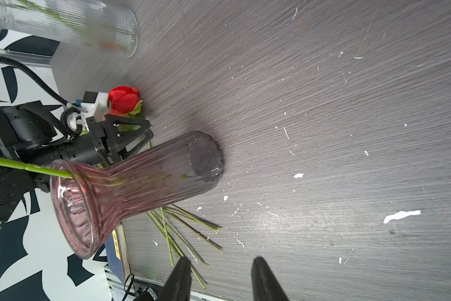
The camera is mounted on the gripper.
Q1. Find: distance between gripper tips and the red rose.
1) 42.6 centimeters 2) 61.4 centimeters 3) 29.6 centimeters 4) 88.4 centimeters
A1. 1

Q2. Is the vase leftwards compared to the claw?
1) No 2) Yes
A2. 2

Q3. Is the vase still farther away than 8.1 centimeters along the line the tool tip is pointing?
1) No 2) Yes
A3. 2

